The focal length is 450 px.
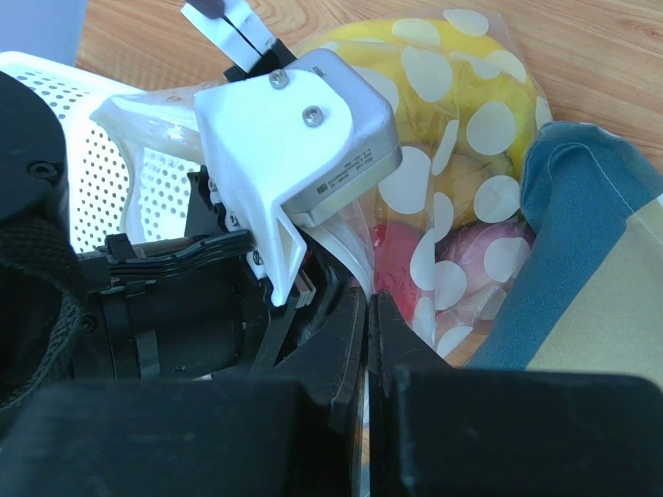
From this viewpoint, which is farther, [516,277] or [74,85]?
[74,85]

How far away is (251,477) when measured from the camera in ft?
0.10

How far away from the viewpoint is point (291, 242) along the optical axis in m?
0.14

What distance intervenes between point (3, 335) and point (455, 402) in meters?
0.11

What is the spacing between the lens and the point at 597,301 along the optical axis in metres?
0.19

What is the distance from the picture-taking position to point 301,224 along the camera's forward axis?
0.15 meters

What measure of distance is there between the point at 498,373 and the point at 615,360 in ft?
0.62

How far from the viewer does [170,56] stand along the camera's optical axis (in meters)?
0.42

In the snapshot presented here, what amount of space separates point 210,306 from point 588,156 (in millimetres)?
203

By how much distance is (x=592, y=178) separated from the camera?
0.22m

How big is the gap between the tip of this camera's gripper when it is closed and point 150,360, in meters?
0.07

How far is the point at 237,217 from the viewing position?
6.04 inches

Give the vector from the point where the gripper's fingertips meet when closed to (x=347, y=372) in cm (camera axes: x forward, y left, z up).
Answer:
(-6.9, 0.8, -0.6)

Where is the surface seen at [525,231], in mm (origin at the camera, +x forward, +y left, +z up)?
(249, -113, 10)

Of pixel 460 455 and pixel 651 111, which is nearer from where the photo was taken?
pixel 460 455

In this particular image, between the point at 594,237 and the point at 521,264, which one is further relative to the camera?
the point at 521,264

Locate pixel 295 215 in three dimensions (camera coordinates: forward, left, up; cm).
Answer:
(14.0, 1.1, 1.0)

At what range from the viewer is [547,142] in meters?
0.22

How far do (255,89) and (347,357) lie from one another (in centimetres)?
8.3

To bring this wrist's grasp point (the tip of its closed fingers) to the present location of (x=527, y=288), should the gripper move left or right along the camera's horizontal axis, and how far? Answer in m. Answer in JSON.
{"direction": "right", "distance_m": 0.088}

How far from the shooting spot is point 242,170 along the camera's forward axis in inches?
5.02

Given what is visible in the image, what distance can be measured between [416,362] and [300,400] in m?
0.05

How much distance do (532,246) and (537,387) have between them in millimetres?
237

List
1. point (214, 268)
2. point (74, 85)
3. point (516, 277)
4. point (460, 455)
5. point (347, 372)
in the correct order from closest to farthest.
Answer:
point (460, 455) → point (347, 372) → point (214, 268) → point (516, 277) → point (74, 85)

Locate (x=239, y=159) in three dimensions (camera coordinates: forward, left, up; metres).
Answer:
(0.127, 0.025, 0.025)

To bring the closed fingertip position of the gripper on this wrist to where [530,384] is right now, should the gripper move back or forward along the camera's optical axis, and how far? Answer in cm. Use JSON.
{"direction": "back", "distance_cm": 11.7}

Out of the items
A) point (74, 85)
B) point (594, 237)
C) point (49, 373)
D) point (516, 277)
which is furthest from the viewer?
point (74, 85)
